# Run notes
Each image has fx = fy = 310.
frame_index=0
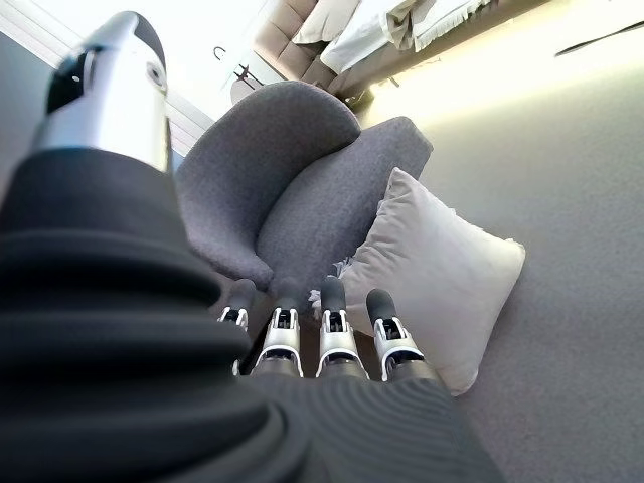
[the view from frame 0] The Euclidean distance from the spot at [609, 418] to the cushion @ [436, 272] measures 35 cm.
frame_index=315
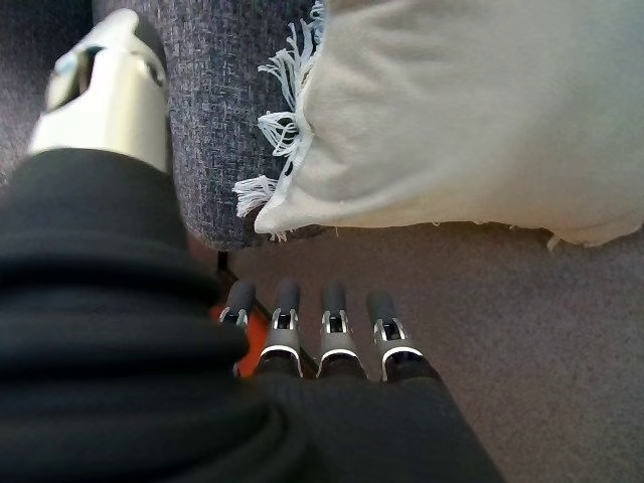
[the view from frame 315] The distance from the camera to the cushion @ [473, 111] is 17 cm.
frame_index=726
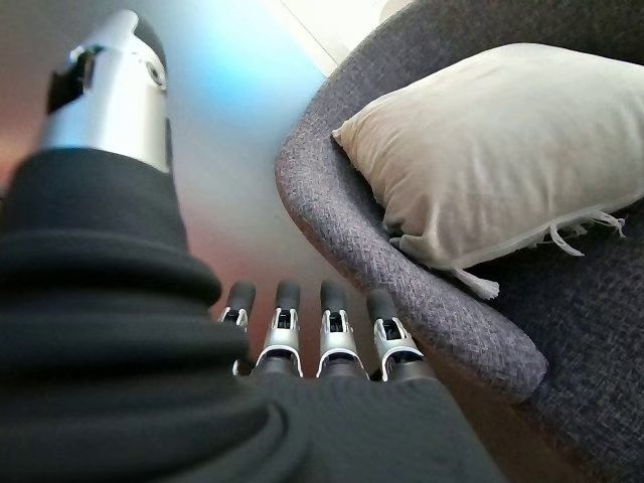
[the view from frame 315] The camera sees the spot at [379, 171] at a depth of 19 cm.
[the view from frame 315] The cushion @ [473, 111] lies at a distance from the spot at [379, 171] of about 6 cm.
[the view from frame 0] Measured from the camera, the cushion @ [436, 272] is 67 cm away.
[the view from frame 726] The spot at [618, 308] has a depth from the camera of 32 cm.
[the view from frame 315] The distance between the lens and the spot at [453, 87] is 17 cm.
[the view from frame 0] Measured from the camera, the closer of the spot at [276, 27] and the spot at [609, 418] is the spot at [609, 418].
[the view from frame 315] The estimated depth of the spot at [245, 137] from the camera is 24 cm.
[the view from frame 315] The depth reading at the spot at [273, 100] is 24 cm.
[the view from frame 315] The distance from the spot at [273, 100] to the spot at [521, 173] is 18 cm.
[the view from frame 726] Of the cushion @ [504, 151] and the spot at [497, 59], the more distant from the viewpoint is the spot at [497, 59].
